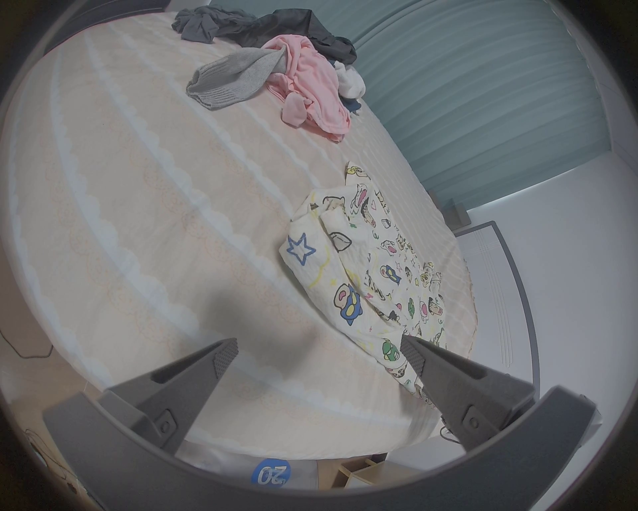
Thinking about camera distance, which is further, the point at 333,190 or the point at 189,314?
the point at 333,190

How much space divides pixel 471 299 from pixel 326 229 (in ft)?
3.50

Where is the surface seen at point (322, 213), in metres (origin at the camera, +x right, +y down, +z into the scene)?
(0.003, -0.039, 0.155)

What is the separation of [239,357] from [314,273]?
0.09 metres

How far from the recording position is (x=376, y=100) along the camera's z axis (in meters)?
1.00

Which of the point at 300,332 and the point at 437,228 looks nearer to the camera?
the point at 300,332

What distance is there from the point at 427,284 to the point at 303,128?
50.2cm

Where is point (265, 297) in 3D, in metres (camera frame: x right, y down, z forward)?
(-0.047, 0.037, 0.147)

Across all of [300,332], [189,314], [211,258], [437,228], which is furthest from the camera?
[437,228]

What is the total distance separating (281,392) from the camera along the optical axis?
0.418 ft

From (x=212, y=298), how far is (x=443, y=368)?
147 mm

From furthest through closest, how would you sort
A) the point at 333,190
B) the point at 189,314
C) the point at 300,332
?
the point at 333,190 → the point at 300,332 → the point at 189,314

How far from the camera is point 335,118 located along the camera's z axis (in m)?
0.29

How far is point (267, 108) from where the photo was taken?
22.3cm

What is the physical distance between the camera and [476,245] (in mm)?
1084

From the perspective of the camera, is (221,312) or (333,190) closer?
(221,312)

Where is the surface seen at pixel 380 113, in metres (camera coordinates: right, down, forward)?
(0.487, -1.108, 1.060)

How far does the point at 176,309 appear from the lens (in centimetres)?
9.7

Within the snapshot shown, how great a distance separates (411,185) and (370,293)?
2.764 feet

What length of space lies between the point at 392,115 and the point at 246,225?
152.4 centimetres

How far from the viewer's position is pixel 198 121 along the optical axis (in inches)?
5.47

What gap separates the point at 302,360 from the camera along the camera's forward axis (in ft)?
0.49

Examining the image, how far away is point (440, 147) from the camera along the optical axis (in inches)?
42.48
